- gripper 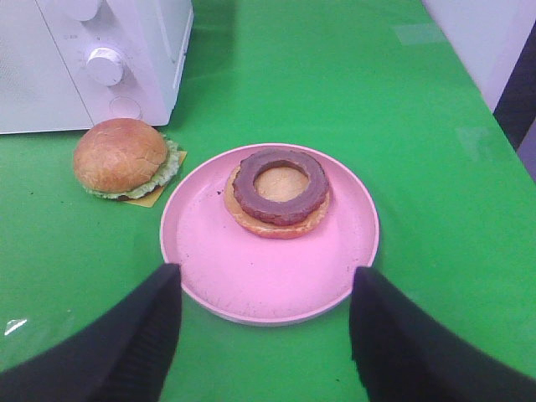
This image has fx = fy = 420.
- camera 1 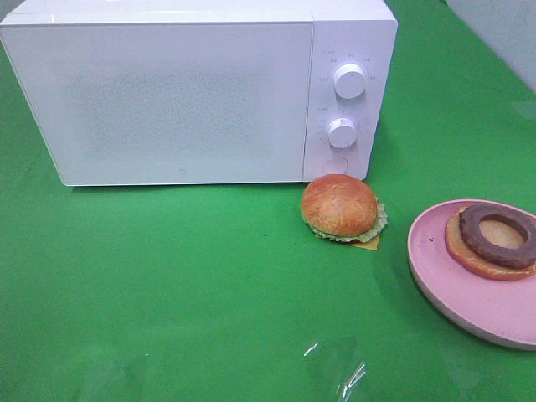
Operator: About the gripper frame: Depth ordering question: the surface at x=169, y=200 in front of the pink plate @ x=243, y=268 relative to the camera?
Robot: No
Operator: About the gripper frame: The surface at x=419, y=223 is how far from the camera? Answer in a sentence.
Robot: The estimated depth of the surface at x=419, y=223 from the camera is 405 millimetres.
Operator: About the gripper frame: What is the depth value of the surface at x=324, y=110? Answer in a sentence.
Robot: The range from the camera to the surface at x=324, y=110 is 527 millimetres.
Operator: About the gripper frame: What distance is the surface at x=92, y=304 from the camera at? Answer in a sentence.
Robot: From where the picture was taken, the surface at x=92, y=304 is about 383 millimetres away.
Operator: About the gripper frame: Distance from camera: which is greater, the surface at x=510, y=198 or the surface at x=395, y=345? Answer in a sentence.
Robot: For the surface at x=510, y=198 versus the surface at x=395, y=345, the deeper object is the surface at x=510, y=198.
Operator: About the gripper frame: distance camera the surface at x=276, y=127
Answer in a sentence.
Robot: The estimated depth of the surface at x=276, y=127 from the camera is 516 millimetres.
